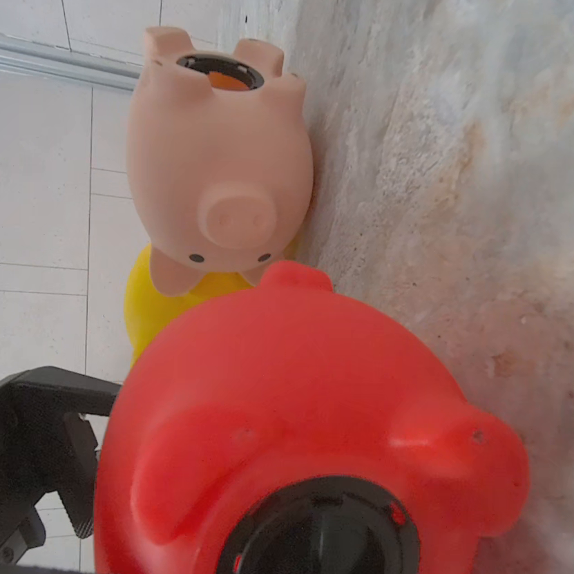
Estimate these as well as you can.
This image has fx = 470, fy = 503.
[request] Quick one: is the pink pig @ column 220, row 175 under 7.3 cm wide? True or false?
[reply] false
